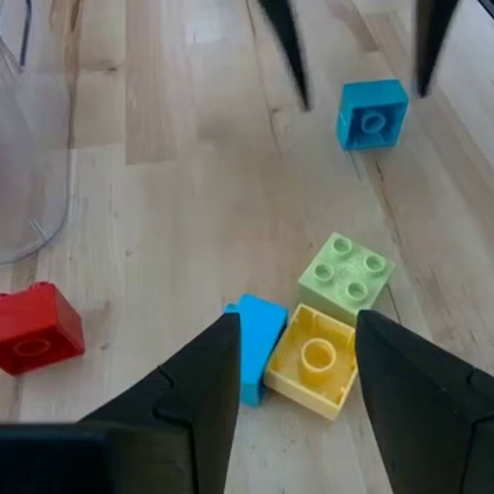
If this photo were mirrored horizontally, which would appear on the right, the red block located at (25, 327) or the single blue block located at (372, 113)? the red block
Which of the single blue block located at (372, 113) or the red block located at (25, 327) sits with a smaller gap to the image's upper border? the single blue block
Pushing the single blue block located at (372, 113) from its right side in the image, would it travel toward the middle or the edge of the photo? the middle
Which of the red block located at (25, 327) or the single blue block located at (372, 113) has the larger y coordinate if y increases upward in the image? the single blue block
